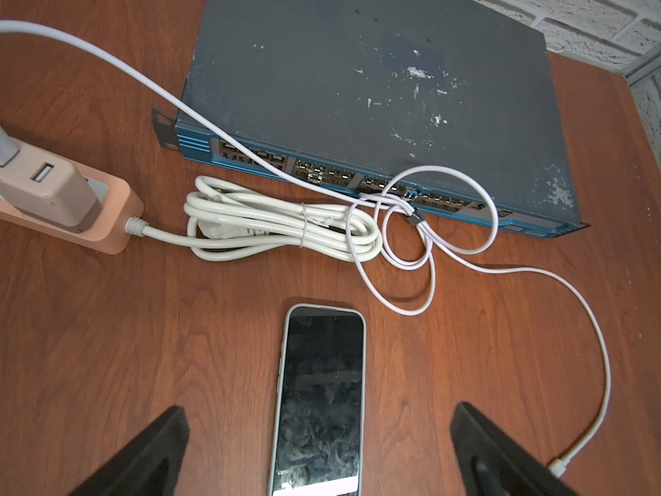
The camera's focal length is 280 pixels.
<question>Check the wrist cam and decide if the hand goes up or down to aim at the power strip seen at (123, 200).
A: down
B: up</question>
<answer>B: up</answer>
<question>In the eye-in-hand camera, how far vertically is the phone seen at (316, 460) from the gripper's approach line?
A: down 14 centimeters
B: up 14 centimeters</question>
<answer>A: down 14 centimeters</answer>
<question>In this wrist-cam shot, is the power strip seen at (123, 200) on the left or the right side of the fingers?
A: right
B: left</question>
<answer>B: left</answer>
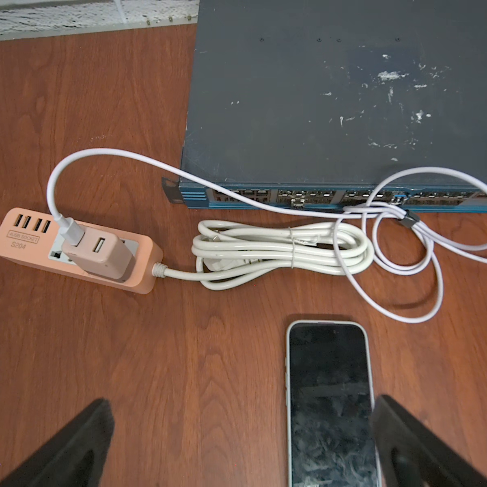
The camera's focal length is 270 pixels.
<question>Check the wrist cam and decide if the hand goes up or down to aim at the phone.
A: up
B: down</question>
<answer>B: down</answer>
<question>In this wrist-cam shot, is the small plug seen at (100, 254) on the left or the right side of the fingers?
A: right
B: left</question>
<answer>B: left</answer>
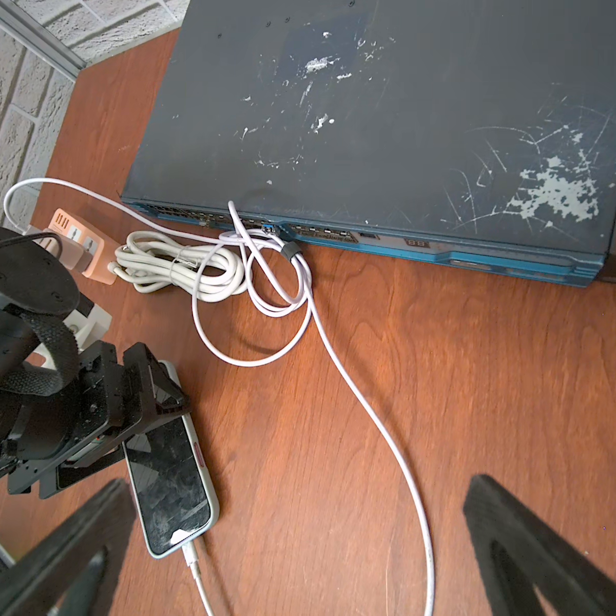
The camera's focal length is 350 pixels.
<question>Check the wrist cam and decide if the hand goes up or down to aim at the phone.
A: up
B: down</question>
<answer>B: down</answer>
<question>In this wrist-cam shot, is the phone on the left or the right side of the fingers?
A: left
B: right</question>
<answer>A: left</answer>
